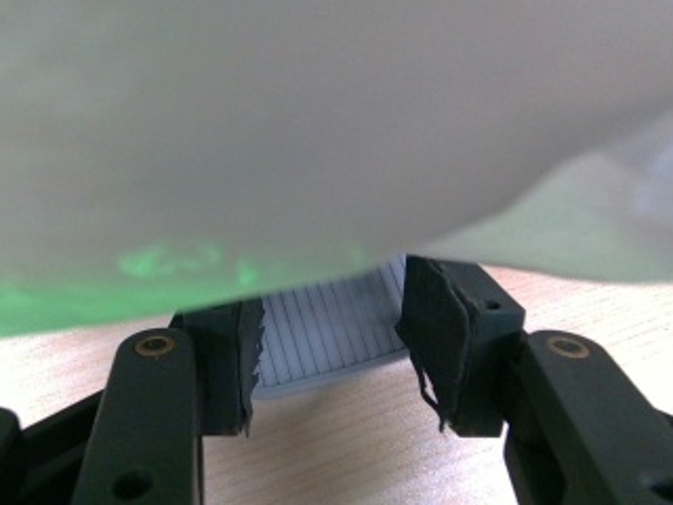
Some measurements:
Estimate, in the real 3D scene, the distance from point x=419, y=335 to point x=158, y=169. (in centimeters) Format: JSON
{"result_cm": 6.7}
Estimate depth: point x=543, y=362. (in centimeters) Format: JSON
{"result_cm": 6.4}
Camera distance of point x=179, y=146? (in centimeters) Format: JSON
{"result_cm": 10.1}
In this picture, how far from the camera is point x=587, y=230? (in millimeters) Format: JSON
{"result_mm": 135}
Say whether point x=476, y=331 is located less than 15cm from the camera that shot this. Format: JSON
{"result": true}
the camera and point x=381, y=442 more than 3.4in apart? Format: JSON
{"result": true}
